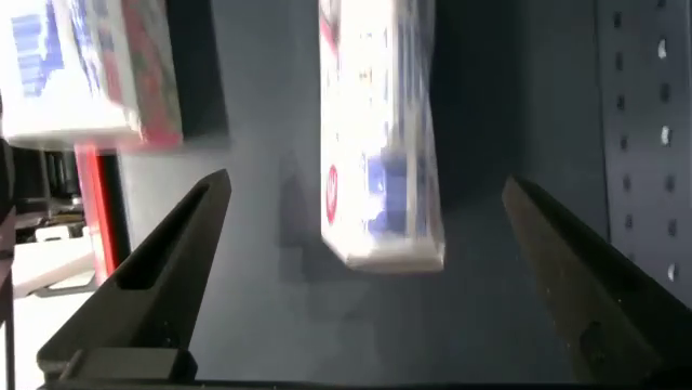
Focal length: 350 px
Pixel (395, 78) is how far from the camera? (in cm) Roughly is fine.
About 13 centimeters.
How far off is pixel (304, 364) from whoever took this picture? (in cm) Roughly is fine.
About 20 centimeters.
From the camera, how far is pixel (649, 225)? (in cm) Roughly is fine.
About 21 centimeters.
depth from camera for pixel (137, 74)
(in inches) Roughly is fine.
About 5 inches.
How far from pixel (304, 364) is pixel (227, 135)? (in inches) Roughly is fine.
About 5 inches.
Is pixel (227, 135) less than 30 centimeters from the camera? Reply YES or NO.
YES.
